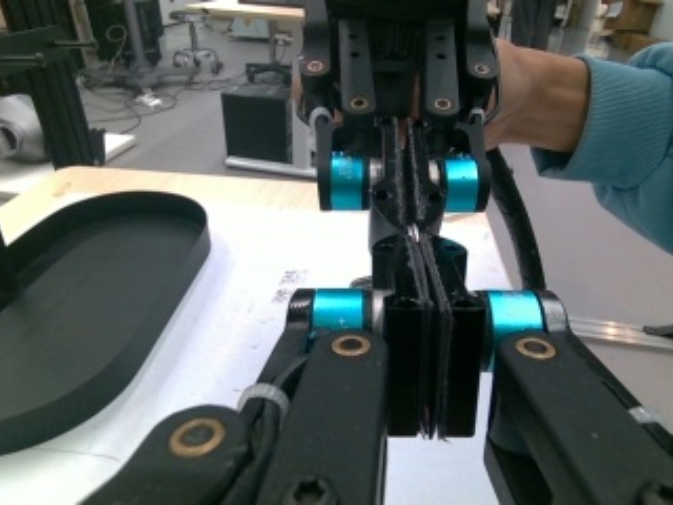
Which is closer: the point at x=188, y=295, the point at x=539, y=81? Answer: the point at x=539, y=81
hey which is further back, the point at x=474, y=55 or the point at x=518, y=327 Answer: the point at x=474, y=55
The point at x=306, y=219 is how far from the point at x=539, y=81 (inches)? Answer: approximately 13.9 in
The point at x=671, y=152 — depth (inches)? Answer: approximately 9.2 in
